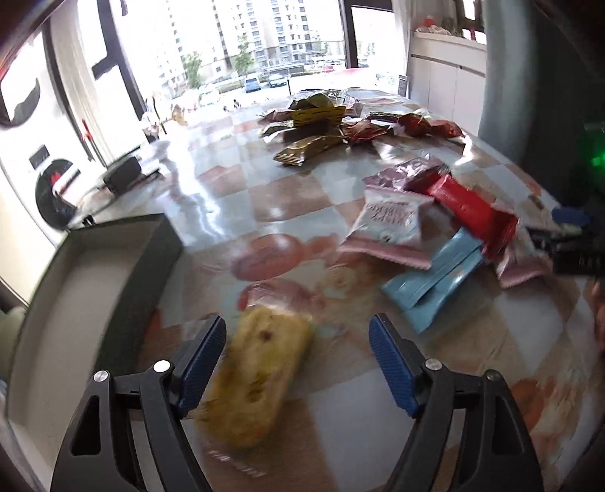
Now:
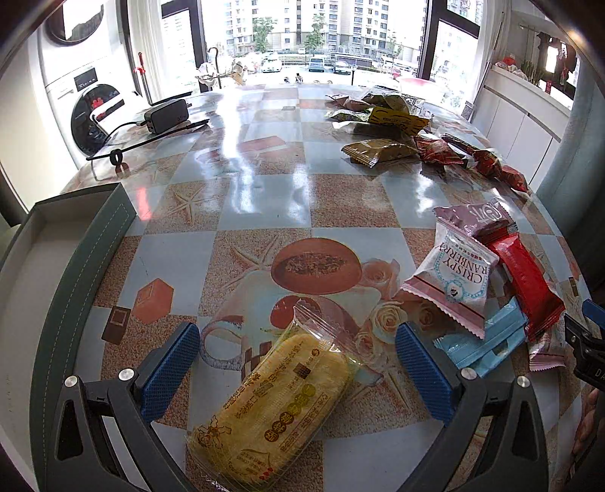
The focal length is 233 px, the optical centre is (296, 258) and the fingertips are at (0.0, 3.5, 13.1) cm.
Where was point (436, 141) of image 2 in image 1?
[359, 122]
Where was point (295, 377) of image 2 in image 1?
[260, 342]
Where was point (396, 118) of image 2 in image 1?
[317, 115]
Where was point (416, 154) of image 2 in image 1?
[342, 140]
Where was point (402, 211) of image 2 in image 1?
[335, 191]
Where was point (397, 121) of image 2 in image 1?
[319, 117]
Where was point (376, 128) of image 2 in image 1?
[303, 130]
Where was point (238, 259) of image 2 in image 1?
[205, 271]
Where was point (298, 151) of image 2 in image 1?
[238, 171]
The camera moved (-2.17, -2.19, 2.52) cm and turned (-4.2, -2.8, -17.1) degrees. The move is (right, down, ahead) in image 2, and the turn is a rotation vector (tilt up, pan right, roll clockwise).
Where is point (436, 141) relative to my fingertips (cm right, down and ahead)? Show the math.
Match in image 1: (359, 122)
Lens distortion: too large to triangulate
Depth ≈ 21.2 cm
Right of the camera ≈ 16.4 cm
Down from the camera ≈ -13.7 cm
Offset = (right, down, depth) − fingertips = (16.4, -13.7, 21.2) − (0.0, 3.5, 13.1) = (16.4, -17.2, 8.1) cm
Would closing now pinch that exact spot? no
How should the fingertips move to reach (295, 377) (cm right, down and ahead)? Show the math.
Match in image 1: (260, 342)
Lens distortion: too large to triangulate
Depth ≈ 8.7 cm
Right of the camera ≈ -0.1 cm
Down from the camera ≈ 4.9 cm
Offset = (right, down, depth) − fingertips = (-0.1, 4.9, 8.7) − (0.0, 3.5, 13.1) = (-0.1, 1.4, -4.4) cm
Would closing now pinch that exact spot? maybe
